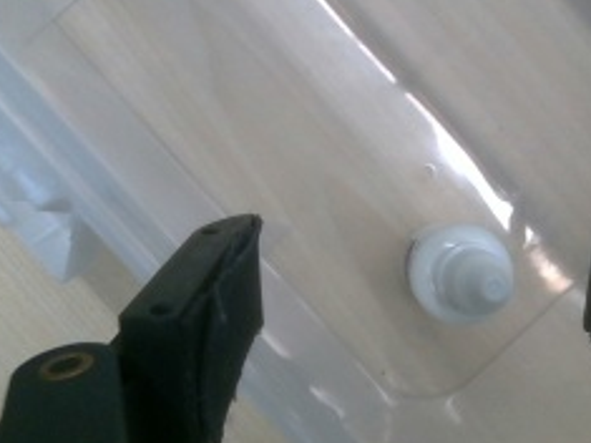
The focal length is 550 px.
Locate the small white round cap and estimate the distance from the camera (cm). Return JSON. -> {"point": [458, 275], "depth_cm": 17.1}
